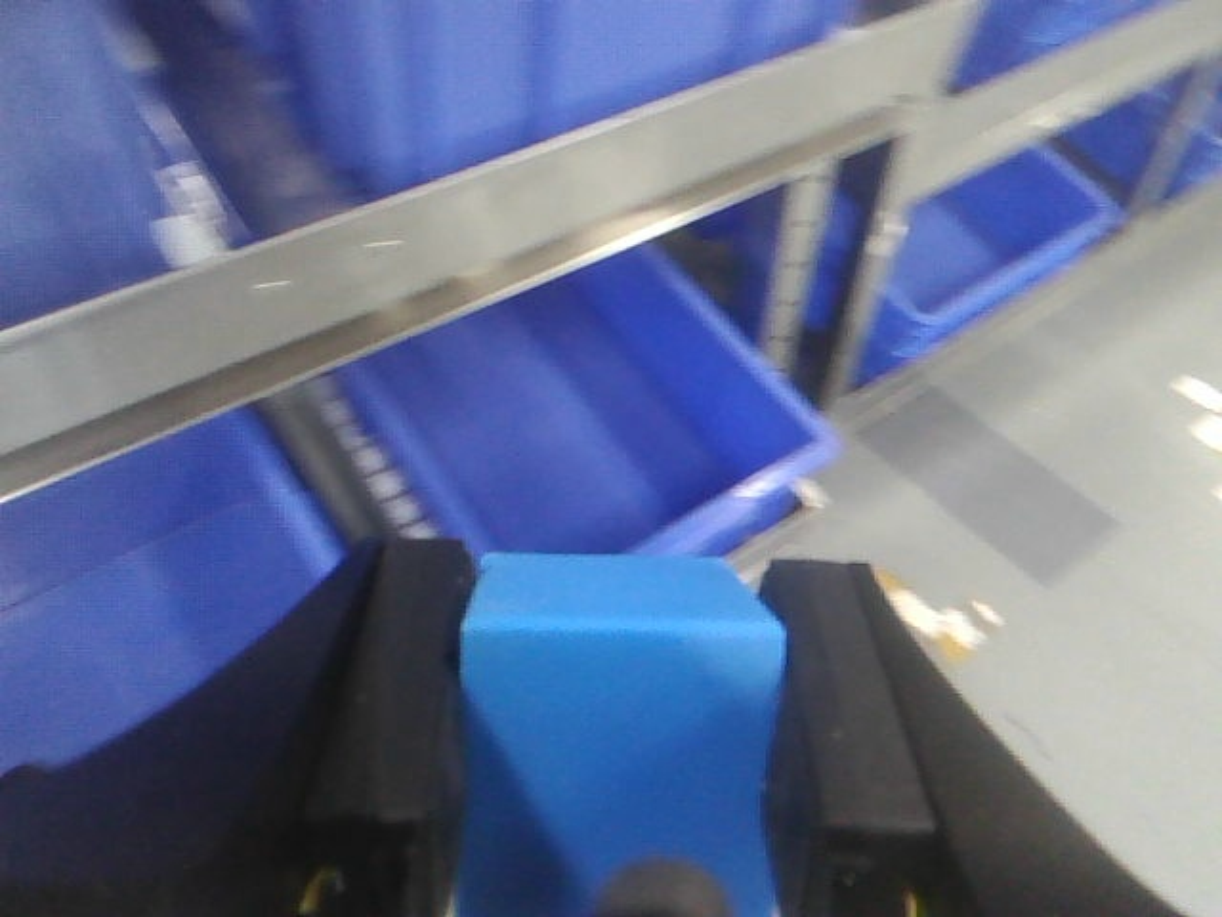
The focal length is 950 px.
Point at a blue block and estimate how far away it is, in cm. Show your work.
Location: (621, 677)
Edge pixels: (619, 868), (624, 559)
Size in pixels = √((624 - 619)² + (868 - 559)²) = 309 px
Real size ≈ 3.5 cm
Depth = focal length · real size / size in pixels = 950 · 3.5 / 309 = 10.8 cm
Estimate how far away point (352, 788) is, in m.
0.075
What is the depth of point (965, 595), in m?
1.171
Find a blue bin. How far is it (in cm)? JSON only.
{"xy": [592, 411], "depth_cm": 102.7}
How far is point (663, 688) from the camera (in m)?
0.100
